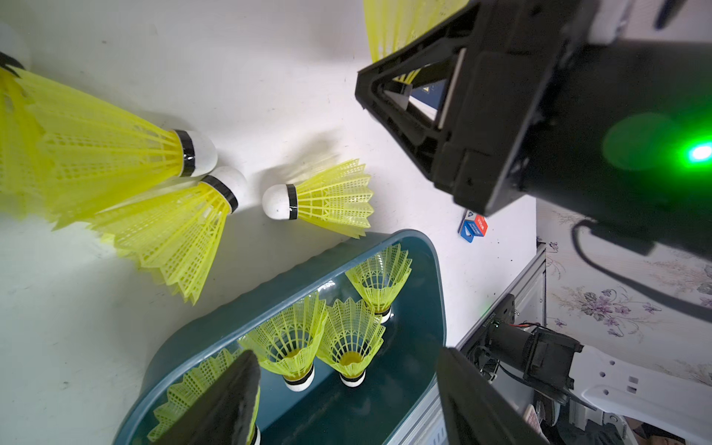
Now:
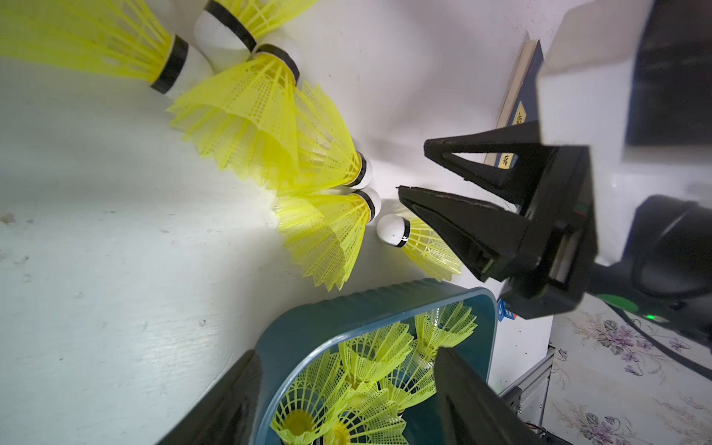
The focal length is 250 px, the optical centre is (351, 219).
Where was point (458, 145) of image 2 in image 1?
moved
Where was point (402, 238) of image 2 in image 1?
[290, 209]
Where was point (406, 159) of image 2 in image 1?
[278, 112]
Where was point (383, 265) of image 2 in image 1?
[291, 243]
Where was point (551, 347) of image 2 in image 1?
[541, 243]
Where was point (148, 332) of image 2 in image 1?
out of view
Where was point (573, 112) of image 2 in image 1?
out of view
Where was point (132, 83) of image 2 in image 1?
out of view
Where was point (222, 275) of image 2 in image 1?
[63, 330]
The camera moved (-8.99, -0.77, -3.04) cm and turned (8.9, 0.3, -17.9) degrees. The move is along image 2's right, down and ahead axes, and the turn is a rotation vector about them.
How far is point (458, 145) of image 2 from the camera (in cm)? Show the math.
Match in image 1: it moved, so can't triangulate
Depth by eye ≈ 16.6 cm
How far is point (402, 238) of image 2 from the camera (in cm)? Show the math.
Match in image 1: (290, 209)
Lens distortion: small
With the camera's turn undone = (290, 209) rotated by (-8.9, -0.3, 17.9) degrees = (289, 229)
Shift in x = 289 - 402 = -113 px
Pixels from centre = 289 - 351 = -62 px
Depth = (focal length × move right - pixels from centre × move ahead) / shift = (250 × (-8.99) - (-62) × (-3.04)) / (-113) = (-2247.5 - 188.48) / (-113) = -2435.98 / (-113) = 21.6 cm
